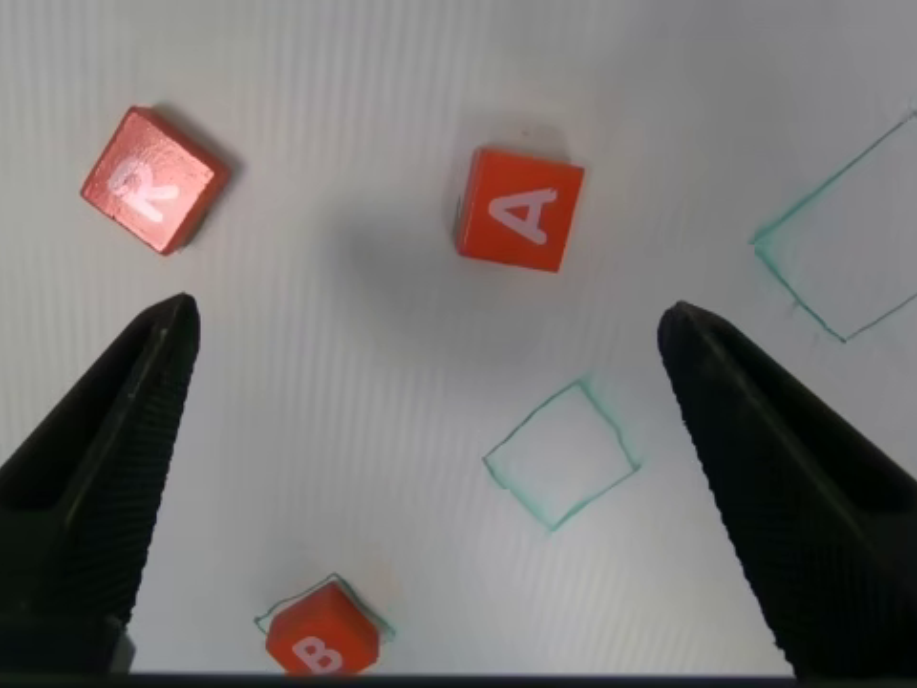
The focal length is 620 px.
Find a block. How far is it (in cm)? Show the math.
Position in the image: (155, 180)
Opposite edges: (122, 227), (185, 136)
Size in the image = √((185 − 122)² + (227 − 136)²) = 111 px
True size ≈ 3.1 cm
Depth = focal length × true size / size in the image = 620 × 3.1 / 111 = 17.3 cm
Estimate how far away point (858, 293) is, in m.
0.188
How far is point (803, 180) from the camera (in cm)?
17.8
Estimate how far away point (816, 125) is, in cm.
17.3
